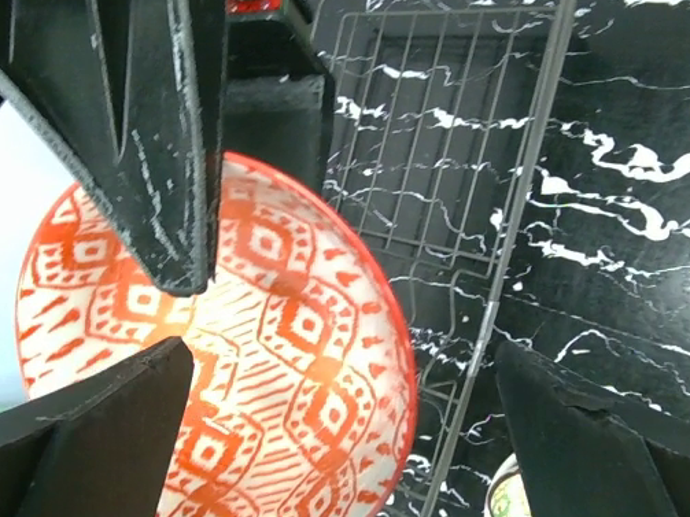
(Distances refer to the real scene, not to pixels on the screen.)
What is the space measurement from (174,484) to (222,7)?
137 mm

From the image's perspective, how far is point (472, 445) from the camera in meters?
0.41

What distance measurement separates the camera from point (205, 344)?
17.6cm

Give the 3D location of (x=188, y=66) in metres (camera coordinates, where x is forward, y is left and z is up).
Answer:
(0.112, 0.032, 0.040)

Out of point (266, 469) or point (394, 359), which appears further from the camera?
point (266, 469)

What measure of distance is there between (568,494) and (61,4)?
15.5cm

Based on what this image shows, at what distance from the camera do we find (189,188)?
11.8cm

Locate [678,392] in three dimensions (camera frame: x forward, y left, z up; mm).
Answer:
(341, -218, -88)

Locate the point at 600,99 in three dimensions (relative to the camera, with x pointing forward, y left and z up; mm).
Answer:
(391, -187, 116)

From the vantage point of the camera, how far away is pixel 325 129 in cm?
19.5

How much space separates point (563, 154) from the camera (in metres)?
0.40

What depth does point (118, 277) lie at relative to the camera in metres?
0.17

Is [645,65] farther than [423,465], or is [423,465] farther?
[423,465]

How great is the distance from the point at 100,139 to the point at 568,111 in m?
0.37

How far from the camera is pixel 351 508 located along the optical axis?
0.497 ft

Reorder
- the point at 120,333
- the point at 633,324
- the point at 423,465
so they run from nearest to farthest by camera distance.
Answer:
the point at 120,333
the point at 633,324
the point at 423,465

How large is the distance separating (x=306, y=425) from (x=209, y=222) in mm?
84

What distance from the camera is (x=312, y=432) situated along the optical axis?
0.561 ft

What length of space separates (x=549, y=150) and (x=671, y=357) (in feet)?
0.56

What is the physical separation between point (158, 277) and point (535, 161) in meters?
0.35

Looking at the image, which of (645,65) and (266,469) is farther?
(645,65)

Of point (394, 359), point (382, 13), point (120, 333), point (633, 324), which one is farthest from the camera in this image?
point (382, 13)

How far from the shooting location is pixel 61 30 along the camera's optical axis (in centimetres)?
12.9
